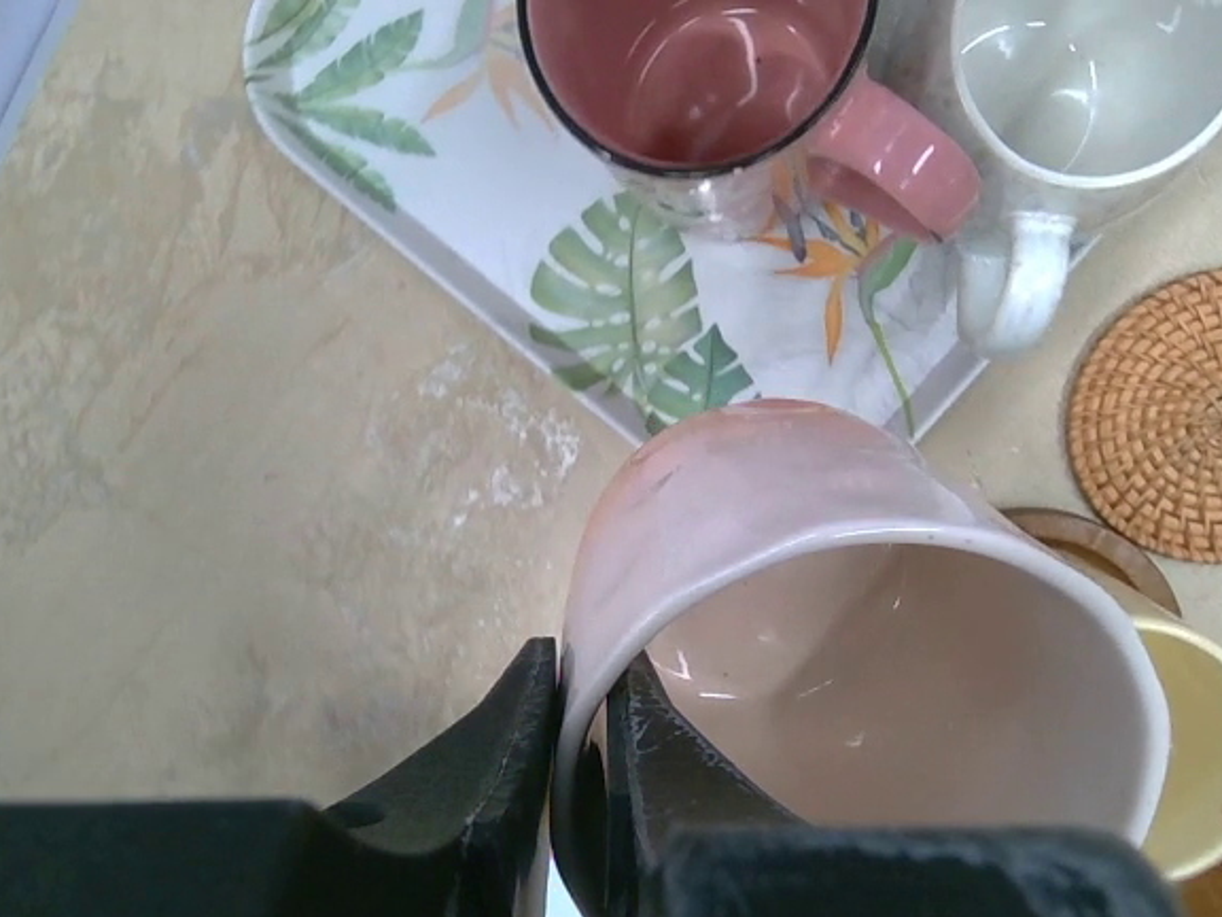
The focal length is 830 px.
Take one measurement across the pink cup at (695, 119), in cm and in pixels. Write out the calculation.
Physical size ≈ 8.9 cm
Edges: (561, 119), (928, 119)
Size in pixels = 928 − 561 = 367 px
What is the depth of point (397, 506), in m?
0.36
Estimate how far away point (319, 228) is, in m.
0.35
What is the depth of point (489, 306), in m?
0.33
